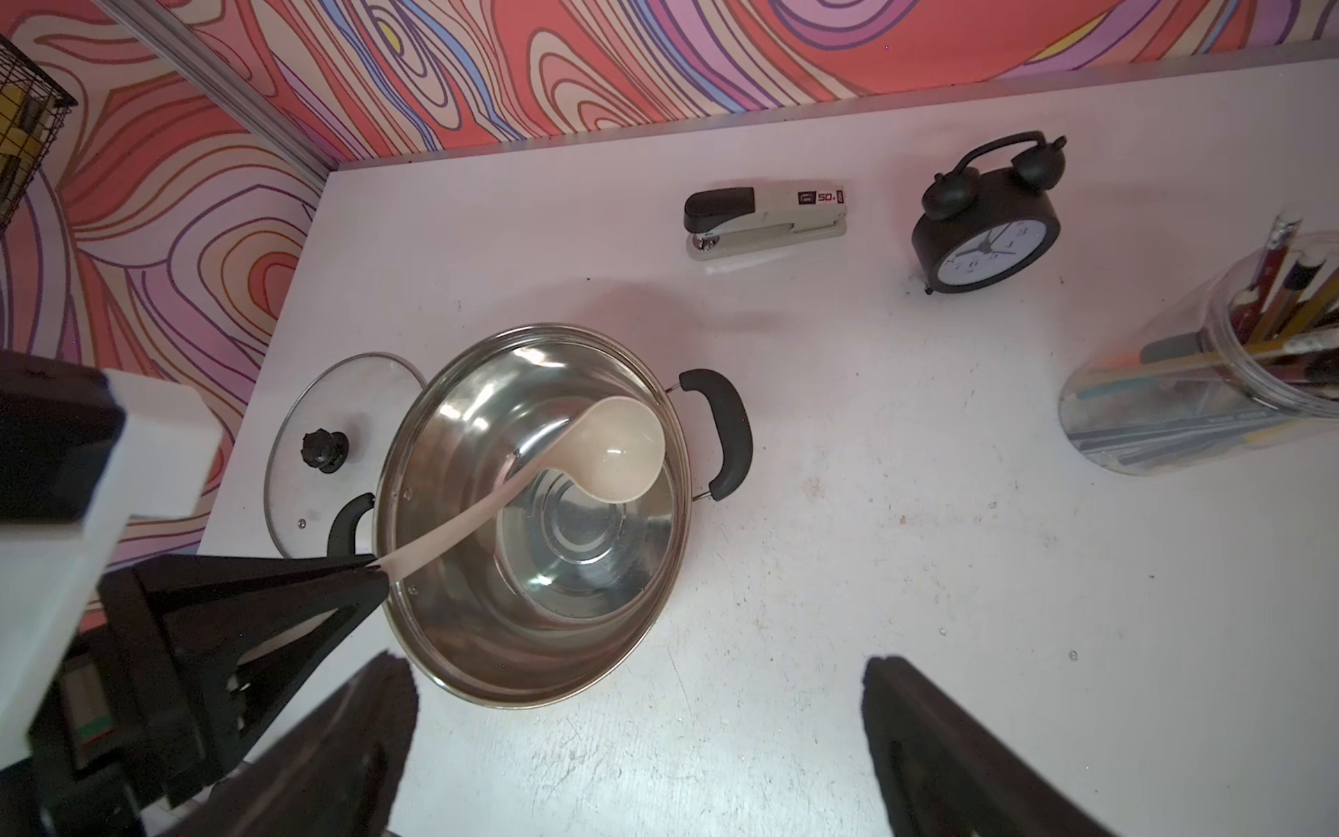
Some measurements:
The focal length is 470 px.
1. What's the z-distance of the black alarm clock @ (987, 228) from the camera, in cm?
Around 34 centimetres.
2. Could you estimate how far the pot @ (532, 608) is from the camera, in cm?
Around 43 centimetres.
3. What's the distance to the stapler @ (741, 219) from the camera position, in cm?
Around 44 centimetres.
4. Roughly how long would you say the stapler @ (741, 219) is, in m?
Around 0.14 metres.
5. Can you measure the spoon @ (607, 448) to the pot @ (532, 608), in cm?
Around 18 centimetres.
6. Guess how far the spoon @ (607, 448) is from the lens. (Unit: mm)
Around 352 millimetres.
